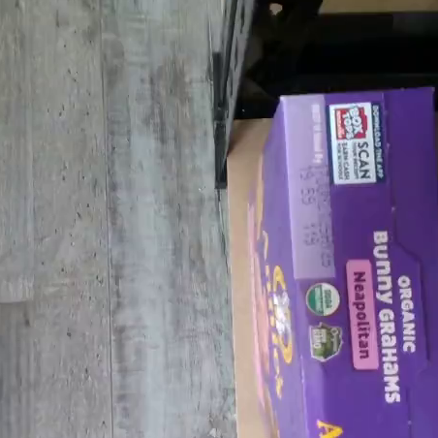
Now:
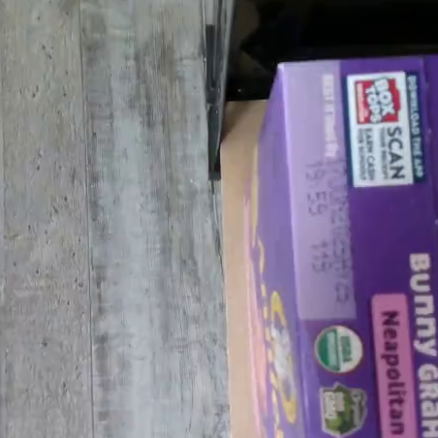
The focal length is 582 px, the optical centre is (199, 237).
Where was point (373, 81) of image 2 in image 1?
[348, 109]
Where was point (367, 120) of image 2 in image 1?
[344, 137]
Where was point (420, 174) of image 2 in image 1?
[381, 175]
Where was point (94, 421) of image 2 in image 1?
[113, 403]
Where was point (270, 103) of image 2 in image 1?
[273, 125]
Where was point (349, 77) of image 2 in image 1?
[331, 106]
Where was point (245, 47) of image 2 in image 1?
[250, 75]
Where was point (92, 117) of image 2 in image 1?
[112, 133]
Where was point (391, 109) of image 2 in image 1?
[360, 129]
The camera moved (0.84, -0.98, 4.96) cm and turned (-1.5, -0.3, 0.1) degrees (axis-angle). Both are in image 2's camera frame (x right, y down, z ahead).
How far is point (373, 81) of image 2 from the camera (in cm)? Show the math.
Match in image 1: (348, 109)
Lens distortion: small
Corrected for the turn = (348, 109) rotated by (1.5, 0.3, -0.1) degrees = (352, 92)
Shift in x = 352 - 373 = -21 px
Pixels from centre = 352 - 199 = 153 px
Depth = (focal length * move right - pixels from centre * move ahead) / shift = (582 * 0.84 - 153 * 4.96) / (-21) = (488.88 - 758.88) / (-21) = -270 / (-21) = 12.9 cm
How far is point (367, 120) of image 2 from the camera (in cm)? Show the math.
Match in image 1: (344, 137)
Lens distortion: small
Corrected for the turn = (344, 137) rotated by (1.5, 0.3, -0.1) degrees = (348, 121)
Shift in x = 348 - 367 = -19 px
Pixels from centre = 348 - 199 = 149 px
Depth = (focal length * move right - pixels from centre * move ahead) / shift = (582 * 0.84 - 149 * 4.96) / (-19) = (488.88 - 739.04) / (-19) = -250.16 / (-19) = 13.2 cm
